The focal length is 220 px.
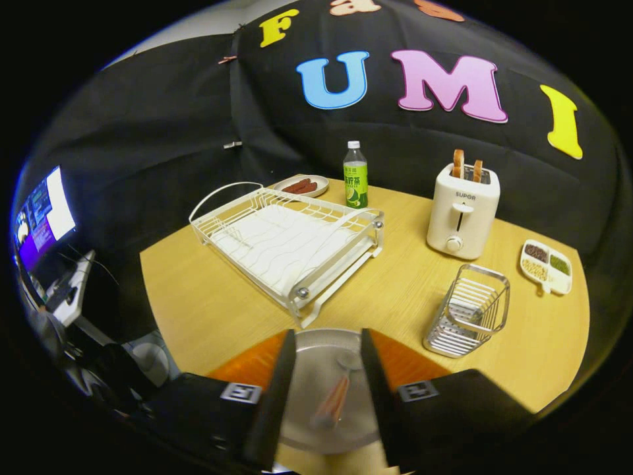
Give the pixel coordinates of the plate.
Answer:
[312, 369]

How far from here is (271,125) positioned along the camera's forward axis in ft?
2.776

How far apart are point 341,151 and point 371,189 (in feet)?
0.709

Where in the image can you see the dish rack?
(289, 241)

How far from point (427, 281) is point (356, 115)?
0.631 m

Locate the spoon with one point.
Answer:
(333, 396)

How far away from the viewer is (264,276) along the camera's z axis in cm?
37.4

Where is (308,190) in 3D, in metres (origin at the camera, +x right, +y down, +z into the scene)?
(-0.028, -0.175, 0.685)

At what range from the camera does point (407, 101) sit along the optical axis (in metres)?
0.479

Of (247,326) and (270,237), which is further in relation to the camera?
(270,237)

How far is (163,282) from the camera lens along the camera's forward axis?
0.398 metres

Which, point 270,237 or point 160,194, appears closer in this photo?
point 270,237

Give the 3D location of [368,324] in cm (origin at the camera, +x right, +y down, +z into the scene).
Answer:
(6.9, 13.4, 26.2)

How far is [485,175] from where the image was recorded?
32.4cm

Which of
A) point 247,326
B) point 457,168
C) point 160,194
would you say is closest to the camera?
point 247,326

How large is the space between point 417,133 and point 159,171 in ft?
3.474

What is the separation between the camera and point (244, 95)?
0.803 metres

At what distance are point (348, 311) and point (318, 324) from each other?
0.163 ft

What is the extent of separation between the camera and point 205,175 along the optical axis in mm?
927

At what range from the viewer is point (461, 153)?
317mm

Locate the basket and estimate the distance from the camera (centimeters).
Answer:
(469, 310), 23.6 centimeters
